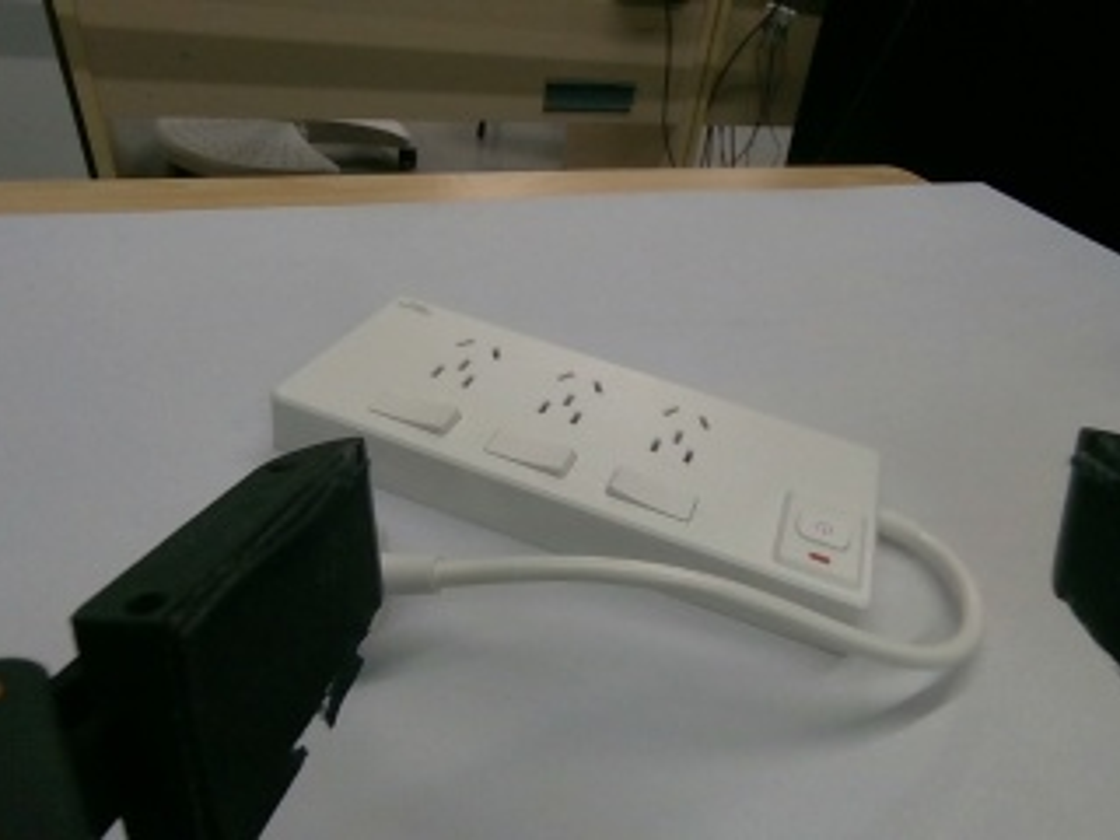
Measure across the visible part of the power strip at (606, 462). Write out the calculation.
Real size ≈ 21.1 cm
Endpoints: (310, 364), (874, 552)
Size in pixels = sqrt((874 - 310)^2 + (552 - 364)^2) = 595 px
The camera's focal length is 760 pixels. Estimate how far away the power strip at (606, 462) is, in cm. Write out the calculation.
Distance from the camera = focal length * real size / size in pixels = 760 * 21.1 / 595 = 27.0 cm
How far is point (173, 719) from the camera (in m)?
0.060
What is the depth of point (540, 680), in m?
0.220
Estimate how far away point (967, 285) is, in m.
0.524
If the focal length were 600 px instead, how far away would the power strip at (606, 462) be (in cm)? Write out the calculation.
Distance from the camera = focal length * real size / size in pixels = 600 * 21.1 / 595 = 21.3 cm
